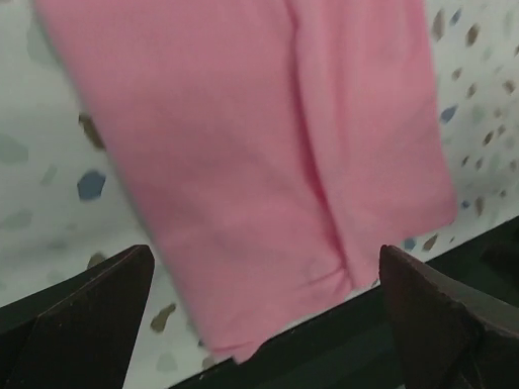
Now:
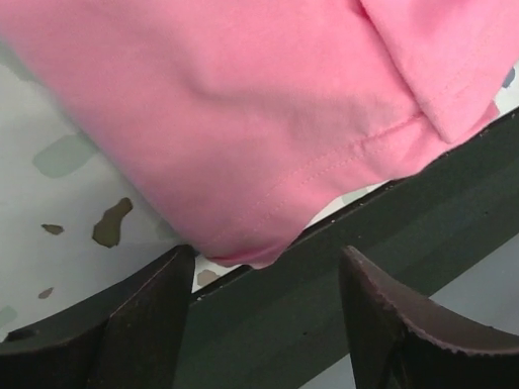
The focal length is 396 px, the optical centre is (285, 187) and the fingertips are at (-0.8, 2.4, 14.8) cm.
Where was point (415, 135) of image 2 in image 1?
[339, 280]
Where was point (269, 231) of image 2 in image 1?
[251, 332]
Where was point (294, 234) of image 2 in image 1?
[265, 336]
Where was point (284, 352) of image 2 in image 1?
out of view
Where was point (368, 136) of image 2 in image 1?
[312, 279]
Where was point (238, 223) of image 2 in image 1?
[233, 325]
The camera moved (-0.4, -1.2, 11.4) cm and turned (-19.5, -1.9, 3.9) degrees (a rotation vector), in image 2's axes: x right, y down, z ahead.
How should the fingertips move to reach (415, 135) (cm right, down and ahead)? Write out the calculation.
Same point in image 1: (339, 280)
Lens distortion: small
Corrected for the turn = (339, 280) rotated by (19.5, 1.9, -3.9) degrees = (353, 139)
Disparity in x = 353 - 415 = -62 px
Pixels from centre = 353 - 285 = 68 px
Depth = (focal length * move right - pixels from centre * move ahead) / disparity = (396 * (-0.4) - 68 * 11.4) / (-62) = (-158.4 - 775.2) / (-62) = -933.6 / (-62) = 15.1 cm
Right of the camera = (x - centre x) * depth / focal length = (415 - 285) * 15.1 / 396 = 5.0 cm
Down from the camera = (y - centre y) * depth / focal length = (135 - 187) * 15.1 / 396 = -2.0 cm
Offset = (right, down, depth) - fingertips = (5.0, -2.0, 15.1) - (-0.8, 2.4, 14.8) = (5.8, -4.4, 0.3) cm
Is that point where the fingertips would close? no
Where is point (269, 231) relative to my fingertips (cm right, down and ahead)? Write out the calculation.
Same point in image 1: (251, 332)
Lens distortion: small
Corrected for the turn = (251, 332) rotated by (19.5, 1.9, -3.9) degrees = (271, 193)
Disparity in y = 193 - 231 = -38 px
Pixels from centre = 193 - 187 = 6 px
Depth = (focal length * move down - pixels from centre * move ahead) / disparity = (396 * (-1.2) - 6 * 11.4) / (-38) = (-475.2 - 68.4) / (-38) = -543.6 / (-38) = 14.3 cm
Right of the camera = (x - centre x) * depth / focal length = (269 - 285) * 14.3 / 396 = -0.6 cm
Down from the camera = (y - centre y) * depth / focal length = (231 - 187) * 14.3 / 396 = 1.6 cm
Offset = (right, down, depth) - fingertips = (-0.6, 1.6, 14.3) - (-0.8, 2.4, 14.8) = (0.2, -0.8, -0.5) cm
Is that point where the fingertips would close? yes
